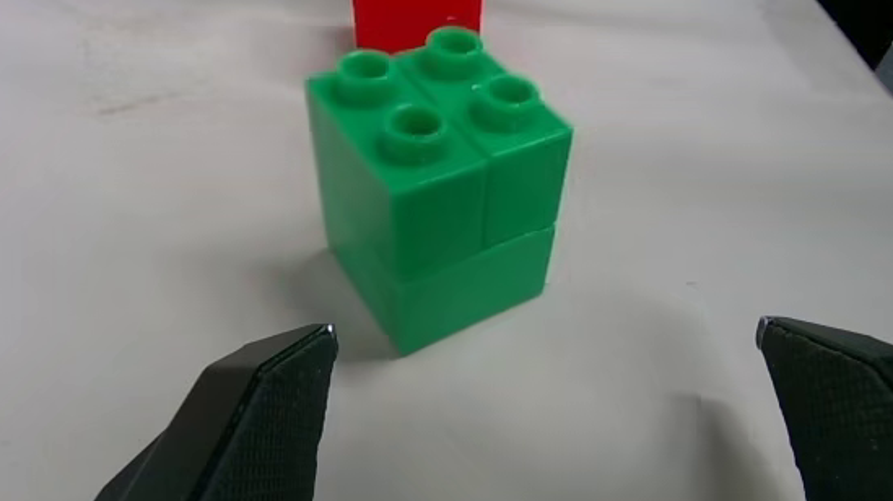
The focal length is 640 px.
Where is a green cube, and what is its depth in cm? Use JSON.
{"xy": [498, 109], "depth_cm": 9.5}
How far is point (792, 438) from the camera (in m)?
0.092
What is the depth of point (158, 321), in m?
0.112
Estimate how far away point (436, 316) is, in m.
0.109
